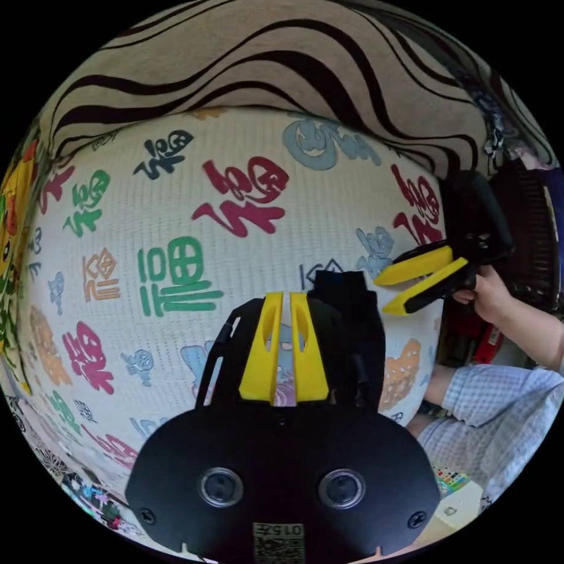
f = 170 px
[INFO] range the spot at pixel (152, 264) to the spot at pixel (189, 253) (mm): 56
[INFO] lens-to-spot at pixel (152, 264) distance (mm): 194
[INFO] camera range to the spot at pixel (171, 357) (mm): 204
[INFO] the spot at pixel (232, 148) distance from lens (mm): 203
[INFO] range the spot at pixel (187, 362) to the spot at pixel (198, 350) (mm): 28
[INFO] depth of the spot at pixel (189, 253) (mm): 205
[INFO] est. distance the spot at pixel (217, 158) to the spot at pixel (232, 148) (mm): 27
